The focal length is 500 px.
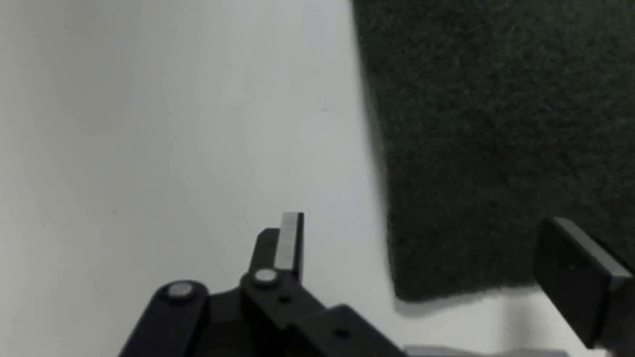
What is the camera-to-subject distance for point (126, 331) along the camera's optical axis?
22.4 centimetres

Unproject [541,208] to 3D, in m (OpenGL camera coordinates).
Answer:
(0.087, -0.012, -0.196)

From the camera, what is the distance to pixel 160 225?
20.9cm

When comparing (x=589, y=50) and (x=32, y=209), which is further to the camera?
(x=32, y=209)

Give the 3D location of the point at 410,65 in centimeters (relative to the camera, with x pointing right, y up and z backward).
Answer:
(3.4, 4.1, -18.5)

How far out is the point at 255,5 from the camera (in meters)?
0.183

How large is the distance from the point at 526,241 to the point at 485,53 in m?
0.076

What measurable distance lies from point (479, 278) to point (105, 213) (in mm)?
159

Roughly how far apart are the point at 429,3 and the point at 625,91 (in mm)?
77

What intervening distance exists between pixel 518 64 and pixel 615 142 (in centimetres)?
4.6

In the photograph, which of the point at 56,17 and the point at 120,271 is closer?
the point at 56,17

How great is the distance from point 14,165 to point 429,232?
17.4 cm

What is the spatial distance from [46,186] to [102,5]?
79mm

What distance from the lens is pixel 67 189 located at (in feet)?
0.680

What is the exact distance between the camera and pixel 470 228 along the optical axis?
0.653ft

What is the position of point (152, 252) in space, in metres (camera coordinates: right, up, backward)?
(-0.072, -0.032, -0.213)

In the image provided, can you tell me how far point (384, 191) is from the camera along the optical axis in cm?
19.9

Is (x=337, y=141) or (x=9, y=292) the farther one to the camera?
(x=9, y=292)

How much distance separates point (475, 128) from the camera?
18.7cm

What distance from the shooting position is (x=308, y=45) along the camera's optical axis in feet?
0.609

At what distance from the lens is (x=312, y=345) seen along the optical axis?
8.8 cm
